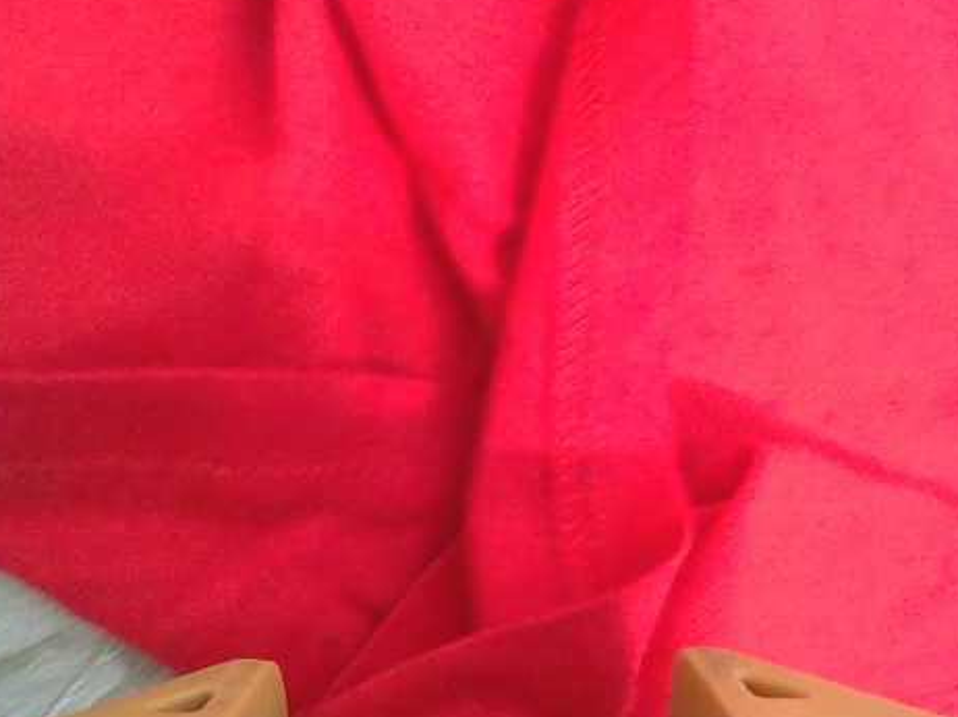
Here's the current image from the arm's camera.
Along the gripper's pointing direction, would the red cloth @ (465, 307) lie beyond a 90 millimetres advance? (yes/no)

no

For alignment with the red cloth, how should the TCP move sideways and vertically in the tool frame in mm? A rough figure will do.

1 millimetre to the left; 31 millimetres up

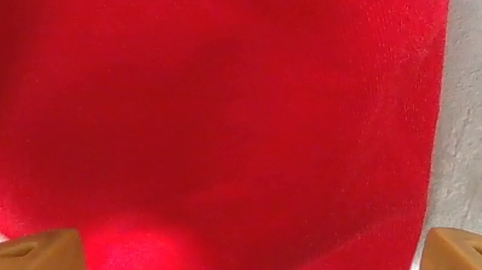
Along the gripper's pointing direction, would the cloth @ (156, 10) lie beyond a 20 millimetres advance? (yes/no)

yes

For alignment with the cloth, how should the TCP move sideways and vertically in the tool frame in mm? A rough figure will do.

23 millimetres to the left; 36 millimetres up

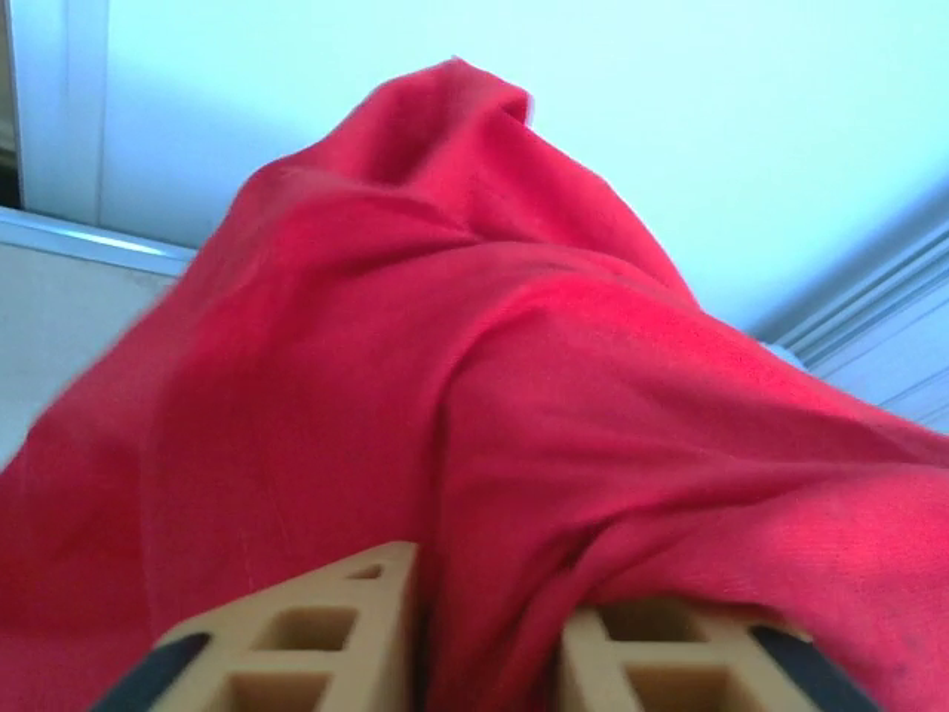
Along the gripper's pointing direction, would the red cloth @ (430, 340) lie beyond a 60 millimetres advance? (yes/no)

no

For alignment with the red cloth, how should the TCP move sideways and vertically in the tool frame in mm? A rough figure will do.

8 millimetres to the left; 27 millimetres up

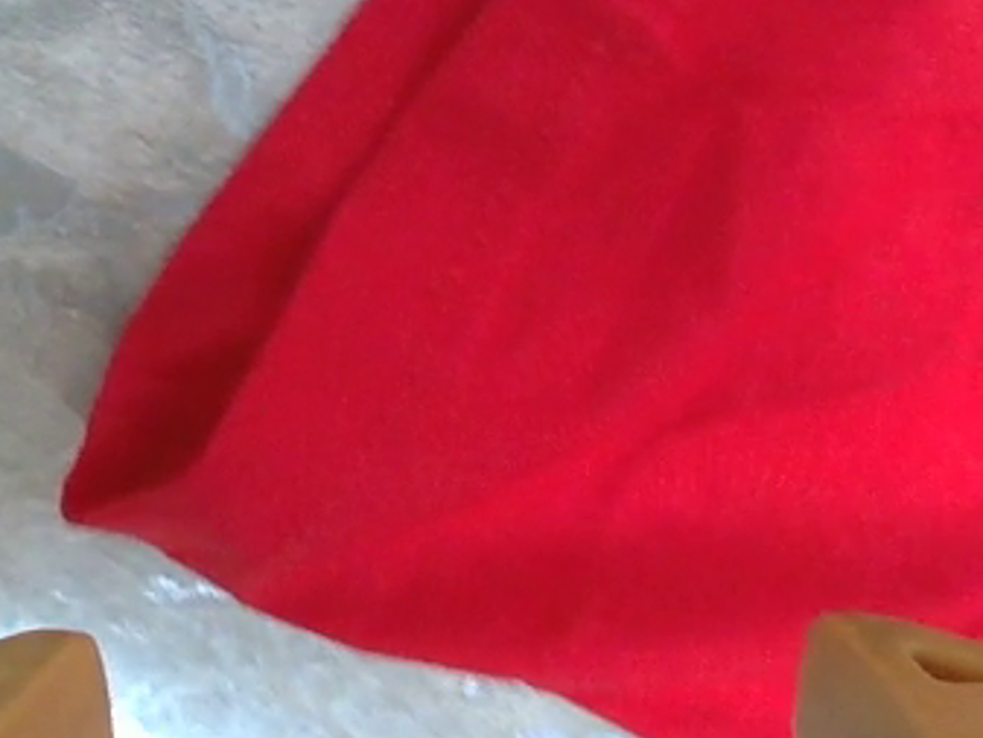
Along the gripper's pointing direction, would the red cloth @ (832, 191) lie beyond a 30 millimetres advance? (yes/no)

yes

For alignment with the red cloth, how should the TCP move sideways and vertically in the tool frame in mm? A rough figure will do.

47 millimetres to the right; 19 millimetres up

